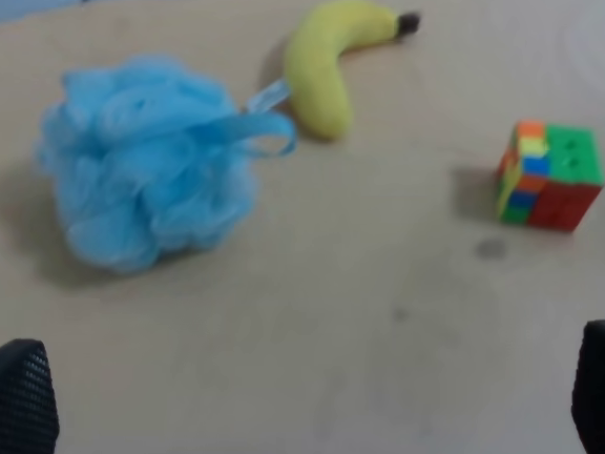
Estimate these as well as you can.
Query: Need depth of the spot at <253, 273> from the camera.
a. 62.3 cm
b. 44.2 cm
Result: b. 44.2 cm
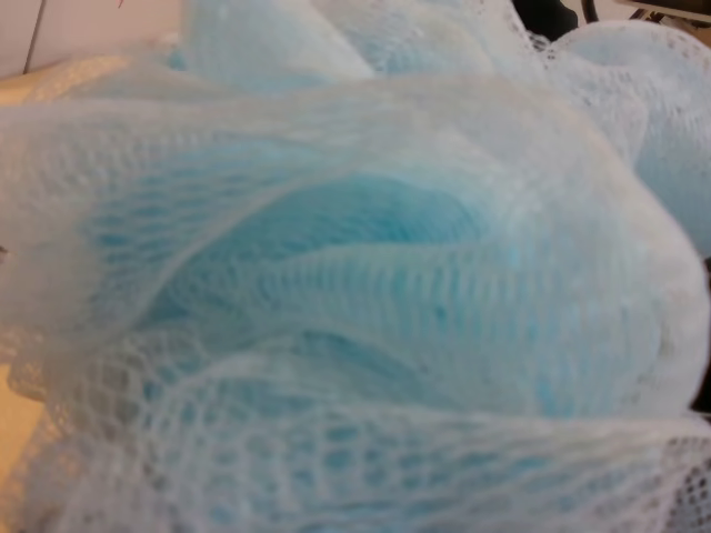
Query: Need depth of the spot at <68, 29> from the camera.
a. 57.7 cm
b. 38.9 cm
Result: a. 57.7 cm
